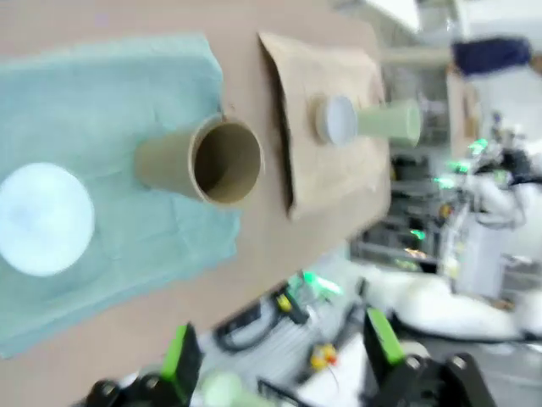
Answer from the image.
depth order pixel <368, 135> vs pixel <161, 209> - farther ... pixel <368, 135>
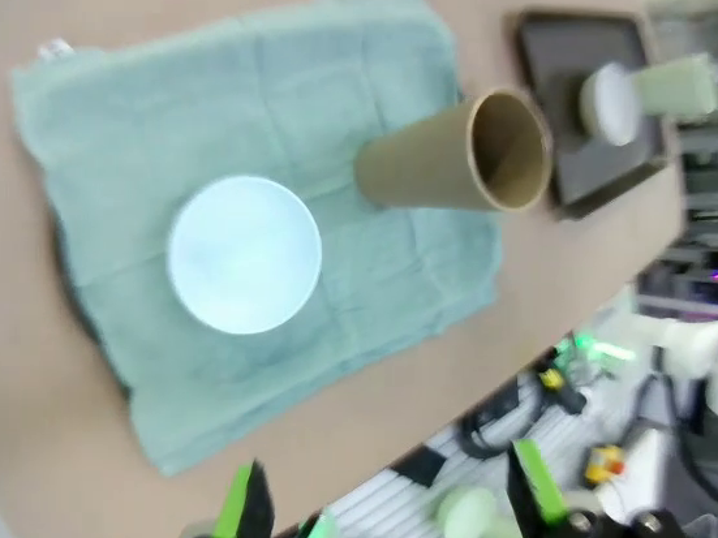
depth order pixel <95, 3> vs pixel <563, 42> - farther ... pixel <563, 42>
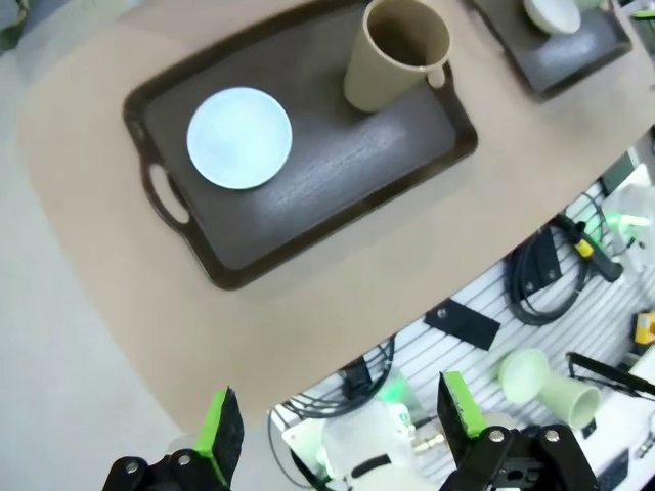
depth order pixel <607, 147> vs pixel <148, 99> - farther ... pixel <607, 147>
